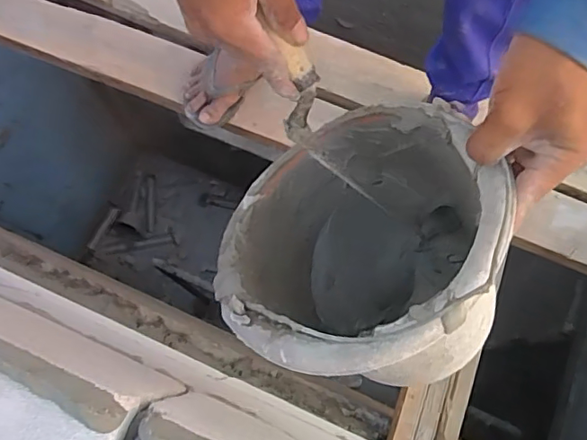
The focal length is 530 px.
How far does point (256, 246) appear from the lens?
484mm

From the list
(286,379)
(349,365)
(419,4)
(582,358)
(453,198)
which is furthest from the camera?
(582,358)

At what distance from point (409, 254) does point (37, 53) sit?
0.861 metres

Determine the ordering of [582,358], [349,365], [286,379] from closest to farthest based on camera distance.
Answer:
[349,365] < [286,379] < [582,358]

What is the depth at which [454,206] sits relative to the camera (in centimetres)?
47.0

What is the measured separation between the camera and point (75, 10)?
1.019m

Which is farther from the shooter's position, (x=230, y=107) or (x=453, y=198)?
(x=230, y=107)

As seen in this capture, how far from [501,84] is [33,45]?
0.946m

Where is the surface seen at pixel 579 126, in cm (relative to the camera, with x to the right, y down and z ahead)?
(17.5, -5.7, 31.9)

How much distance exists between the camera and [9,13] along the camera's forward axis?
103.6 centimetres

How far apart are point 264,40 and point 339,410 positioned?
70.9 cm

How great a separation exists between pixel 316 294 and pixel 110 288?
60.6cm

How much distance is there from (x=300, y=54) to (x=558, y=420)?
239.2 cm

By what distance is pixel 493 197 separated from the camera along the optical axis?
350mm

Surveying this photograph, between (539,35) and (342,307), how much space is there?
30.3 cm

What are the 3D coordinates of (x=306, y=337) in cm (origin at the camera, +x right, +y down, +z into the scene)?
(0.9, 8.0, 36.4)

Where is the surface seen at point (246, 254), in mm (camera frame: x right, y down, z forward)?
(-41, 30, 468)

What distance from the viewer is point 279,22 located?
1.280 feet

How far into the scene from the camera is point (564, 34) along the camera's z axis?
0.307m

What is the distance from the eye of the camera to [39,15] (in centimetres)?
103.8

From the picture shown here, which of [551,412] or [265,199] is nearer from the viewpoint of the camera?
[265,199]

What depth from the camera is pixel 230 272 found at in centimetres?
44.3

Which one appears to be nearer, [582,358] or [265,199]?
[265,199]
